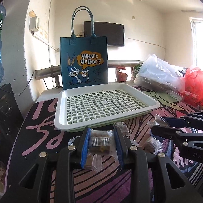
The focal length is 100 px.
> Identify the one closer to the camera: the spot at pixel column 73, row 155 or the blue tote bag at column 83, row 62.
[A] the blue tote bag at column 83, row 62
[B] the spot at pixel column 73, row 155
B
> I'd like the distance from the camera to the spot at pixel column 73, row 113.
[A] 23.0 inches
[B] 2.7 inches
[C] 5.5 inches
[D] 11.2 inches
D
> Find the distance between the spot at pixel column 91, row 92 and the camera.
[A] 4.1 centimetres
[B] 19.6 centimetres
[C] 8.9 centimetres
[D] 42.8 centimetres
D
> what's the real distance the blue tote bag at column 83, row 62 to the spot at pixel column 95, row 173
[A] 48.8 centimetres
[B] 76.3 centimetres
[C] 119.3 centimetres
A
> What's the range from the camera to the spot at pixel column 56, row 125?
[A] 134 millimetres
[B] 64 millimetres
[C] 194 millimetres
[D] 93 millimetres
C
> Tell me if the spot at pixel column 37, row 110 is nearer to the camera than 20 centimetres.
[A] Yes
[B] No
B
